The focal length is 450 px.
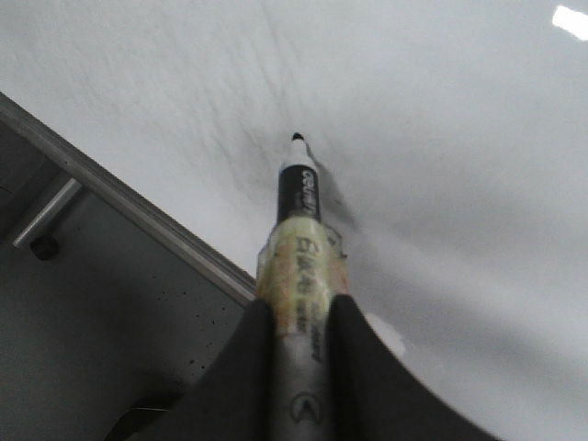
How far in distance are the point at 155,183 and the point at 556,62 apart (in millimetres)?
195

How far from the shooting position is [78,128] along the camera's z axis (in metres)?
0.265

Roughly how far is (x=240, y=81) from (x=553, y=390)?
0.170m

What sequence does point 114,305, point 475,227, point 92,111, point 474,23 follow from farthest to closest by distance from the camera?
point 114,305, point 92,111, point 475,227, point 474,23

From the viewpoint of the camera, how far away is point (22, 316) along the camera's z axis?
117.1 cm

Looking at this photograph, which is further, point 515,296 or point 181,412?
point 515,296

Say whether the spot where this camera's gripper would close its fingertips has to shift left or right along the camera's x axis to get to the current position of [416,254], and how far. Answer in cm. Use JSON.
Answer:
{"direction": "right", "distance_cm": 4.6}

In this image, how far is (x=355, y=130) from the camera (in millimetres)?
168

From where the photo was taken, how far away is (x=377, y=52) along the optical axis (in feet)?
0.497

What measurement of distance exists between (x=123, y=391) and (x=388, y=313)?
41.49 inches

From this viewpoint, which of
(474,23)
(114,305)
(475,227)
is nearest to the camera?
(474,23)

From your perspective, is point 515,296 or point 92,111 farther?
point 92,111

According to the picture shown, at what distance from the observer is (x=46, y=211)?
3.930 feet

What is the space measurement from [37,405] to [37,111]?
1068 mm

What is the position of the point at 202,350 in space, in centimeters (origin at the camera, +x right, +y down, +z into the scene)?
(-22.7, 33.3, 107.9)

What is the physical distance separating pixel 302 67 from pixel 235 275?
0.387 feet

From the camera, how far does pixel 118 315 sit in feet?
3.736

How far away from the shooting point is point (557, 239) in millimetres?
145

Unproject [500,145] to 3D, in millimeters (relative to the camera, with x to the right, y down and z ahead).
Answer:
(64, -20, 142)

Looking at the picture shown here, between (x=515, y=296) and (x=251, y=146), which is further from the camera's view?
(x=251, y=146)

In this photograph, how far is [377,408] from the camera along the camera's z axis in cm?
6.8

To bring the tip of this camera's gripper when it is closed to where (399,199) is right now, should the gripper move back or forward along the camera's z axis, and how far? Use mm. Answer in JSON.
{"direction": "forward", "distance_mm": 53}

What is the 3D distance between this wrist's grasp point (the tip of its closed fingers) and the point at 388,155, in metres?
0.078

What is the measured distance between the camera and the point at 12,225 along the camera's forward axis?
48.82 inches

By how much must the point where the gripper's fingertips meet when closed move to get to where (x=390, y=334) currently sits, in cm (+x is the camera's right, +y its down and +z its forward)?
(4.1, 2.3, 8.2)

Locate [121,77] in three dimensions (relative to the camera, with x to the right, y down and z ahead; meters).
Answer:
(-0.088, -0.067, 0.227)

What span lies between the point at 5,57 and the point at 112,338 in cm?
98.1
